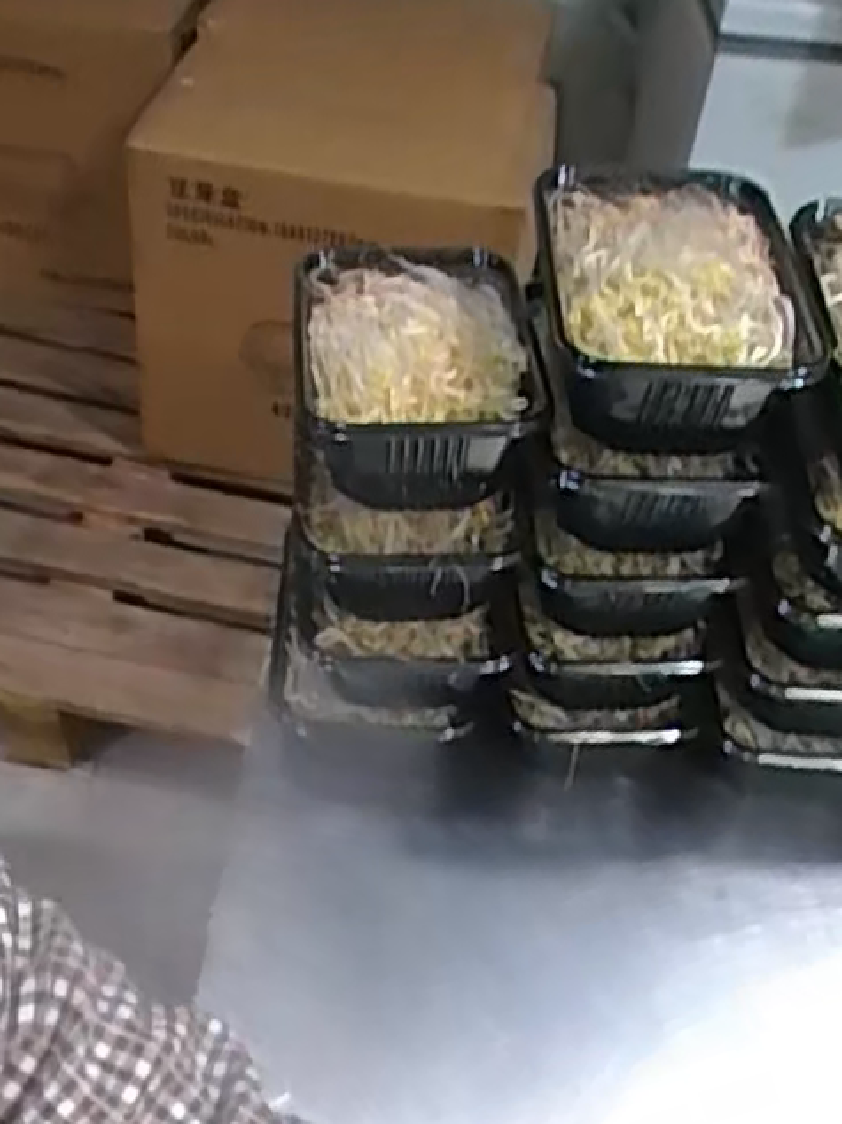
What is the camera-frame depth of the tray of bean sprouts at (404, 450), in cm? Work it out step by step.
Edge pixels: (420, 248), (420, 510)
Actual size across the line of sight ≈ 13.7 cm
Size in pixels = 510 - 248 = 262 px
Focal length ≈ 1230 px
Depth = focal length * actual size / size in pixels = 1230 * 13.7 / 262 = 64.3 cm
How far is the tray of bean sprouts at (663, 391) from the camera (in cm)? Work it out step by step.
Edge pixels: (544, 308), (812, 308)
Actual size across the line of sight ≈ 13.3 cm
Size in pixels = 812 - 544 = 268 px
Depth = focal length * actual size / size in pixels = 1230 * 13.3 / 268 = 61.0 cm
